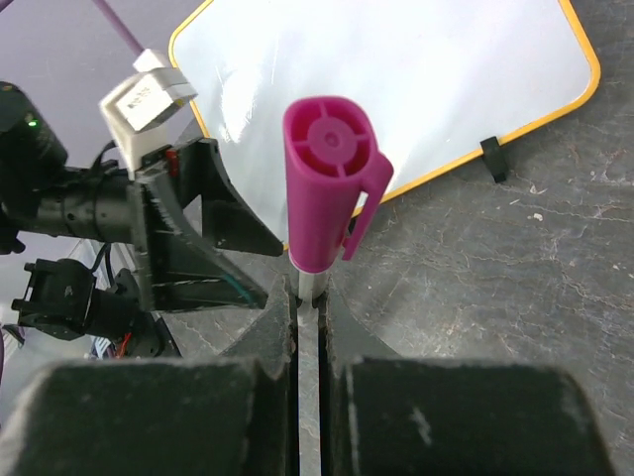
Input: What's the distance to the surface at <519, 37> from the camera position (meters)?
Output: 0.307 meters
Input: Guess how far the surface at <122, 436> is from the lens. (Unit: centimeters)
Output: 3.1 centimeters
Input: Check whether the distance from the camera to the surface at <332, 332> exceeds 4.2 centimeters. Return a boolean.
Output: True
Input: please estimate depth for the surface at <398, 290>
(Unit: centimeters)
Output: 35.7 centimeters
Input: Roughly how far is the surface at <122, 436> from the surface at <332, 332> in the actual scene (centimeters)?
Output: 6.5 centimeters
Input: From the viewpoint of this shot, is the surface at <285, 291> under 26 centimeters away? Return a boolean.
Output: True
